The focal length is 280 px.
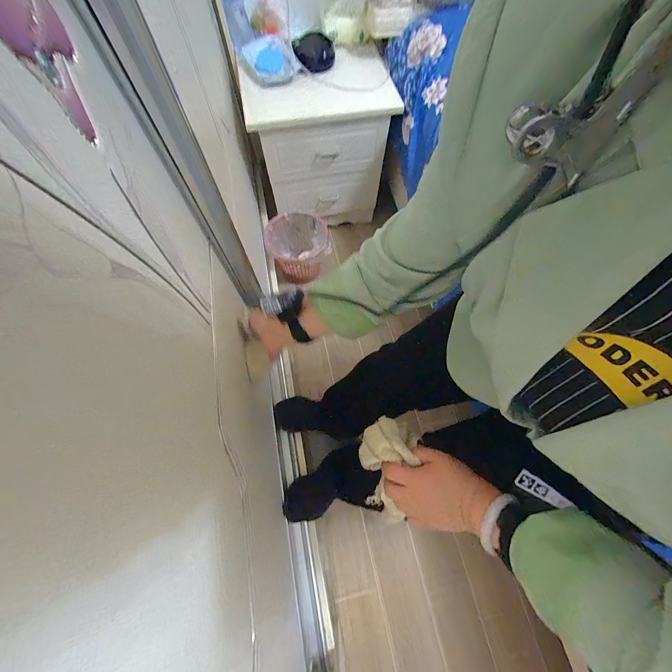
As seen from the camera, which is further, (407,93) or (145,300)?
(407,93)

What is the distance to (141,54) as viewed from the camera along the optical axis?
0.26 meters

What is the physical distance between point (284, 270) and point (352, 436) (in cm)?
61.2

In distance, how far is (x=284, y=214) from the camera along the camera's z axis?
103.2 centimetres

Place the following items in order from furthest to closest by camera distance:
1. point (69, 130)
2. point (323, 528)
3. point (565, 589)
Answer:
1. point (323, 528)
2. point (565, 589)
3. point (69, 130)

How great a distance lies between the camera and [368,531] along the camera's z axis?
0.83 meters

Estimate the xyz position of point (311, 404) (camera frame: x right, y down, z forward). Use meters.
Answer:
(-0.072, 0.204, 0.844)

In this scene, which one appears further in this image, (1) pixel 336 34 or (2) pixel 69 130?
(1) pixel 336 34

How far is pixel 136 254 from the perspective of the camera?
10.17 inches

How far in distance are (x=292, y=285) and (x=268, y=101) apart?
575mm

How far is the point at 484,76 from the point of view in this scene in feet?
0.50

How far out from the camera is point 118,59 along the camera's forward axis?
257 millimetres

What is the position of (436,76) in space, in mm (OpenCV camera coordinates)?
(273, -706, 771)

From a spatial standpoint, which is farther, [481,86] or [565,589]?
[565,589]

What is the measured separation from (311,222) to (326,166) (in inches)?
7.46

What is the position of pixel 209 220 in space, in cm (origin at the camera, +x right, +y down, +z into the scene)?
(-20.3, -18.6, 45.4)

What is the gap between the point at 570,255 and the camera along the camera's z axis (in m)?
0.15

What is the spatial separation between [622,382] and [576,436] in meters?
0.05

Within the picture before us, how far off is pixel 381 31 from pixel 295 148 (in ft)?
1.34

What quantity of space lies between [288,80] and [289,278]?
589mm

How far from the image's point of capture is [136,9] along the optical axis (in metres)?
0.23

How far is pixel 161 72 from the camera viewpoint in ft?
0.90

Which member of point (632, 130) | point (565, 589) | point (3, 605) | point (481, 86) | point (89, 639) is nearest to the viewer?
point (632, 130)
